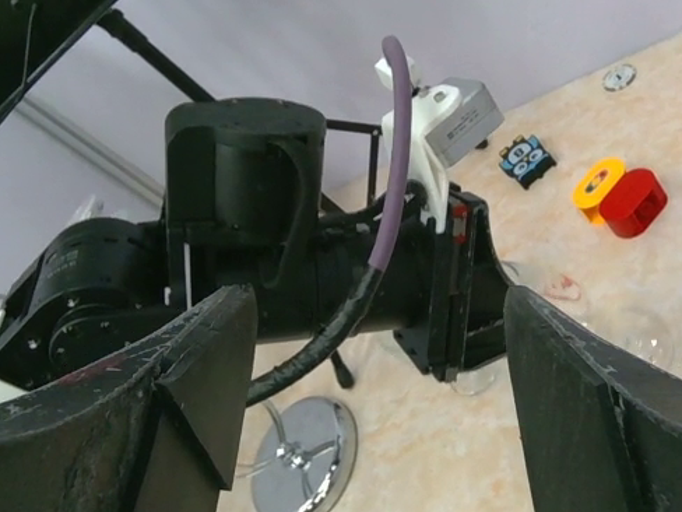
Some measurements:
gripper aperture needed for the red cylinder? 6.0 cm.
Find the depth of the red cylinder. 55.9 cm.
